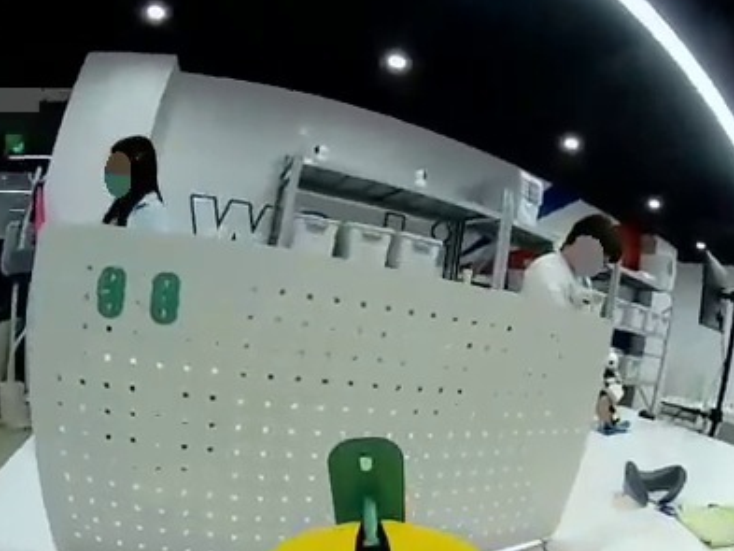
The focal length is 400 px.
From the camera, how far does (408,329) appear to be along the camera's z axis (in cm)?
38.6

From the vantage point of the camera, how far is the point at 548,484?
471 mm

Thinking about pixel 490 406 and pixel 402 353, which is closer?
pixel 402 353

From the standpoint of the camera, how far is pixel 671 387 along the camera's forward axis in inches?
152.99

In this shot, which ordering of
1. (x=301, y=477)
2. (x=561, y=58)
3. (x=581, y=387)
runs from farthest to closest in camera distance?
(x=561, y=58), (x=581, y=387), (x=301, y=477)

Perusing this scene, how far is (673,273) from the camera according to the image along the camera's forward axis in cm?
380.9

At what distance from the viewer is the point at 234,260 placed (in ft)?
1.085

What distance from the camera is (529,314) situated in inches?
17.37

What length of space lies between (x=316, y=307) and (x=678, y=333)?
18.787ft

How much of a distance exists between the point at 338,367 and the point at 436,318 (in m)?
0.111

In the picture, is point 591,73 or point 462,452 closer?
point 462,452

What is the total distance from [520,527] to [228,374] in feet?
1.526

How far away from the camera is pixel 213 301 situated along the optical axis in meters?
0.325

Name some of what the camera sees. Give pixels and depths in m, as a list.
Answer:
- white perforated mounting plate (316, 423): 0.356 m
- green hook assembly (365, 488): 0.110 m

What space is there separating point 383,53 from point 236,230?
1686 millimetres

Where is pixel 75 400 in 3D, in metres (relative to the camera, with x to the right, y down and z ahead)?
(-0.270, 0.103, 0.277)

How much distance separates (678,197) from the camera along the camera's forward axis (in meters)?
3.424

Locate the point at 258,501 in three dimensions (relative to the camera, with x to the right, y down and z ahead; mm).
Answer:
(-110, 222, 336)
